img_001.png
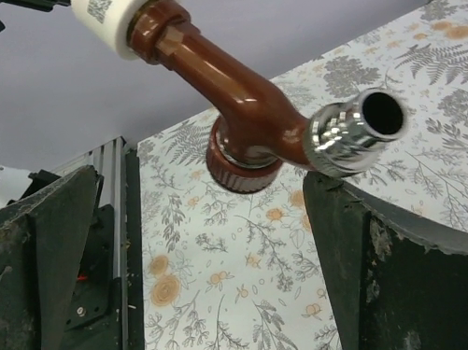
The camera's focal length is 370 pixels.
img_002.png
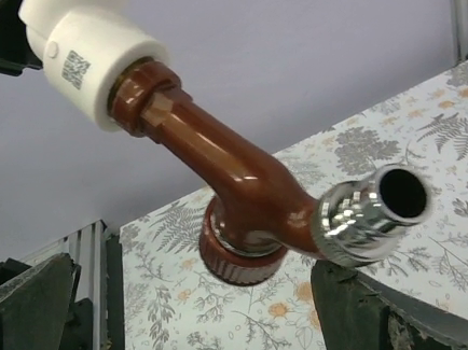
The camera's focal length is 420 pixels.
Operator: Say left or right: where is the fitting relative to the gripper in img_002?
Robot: Right.
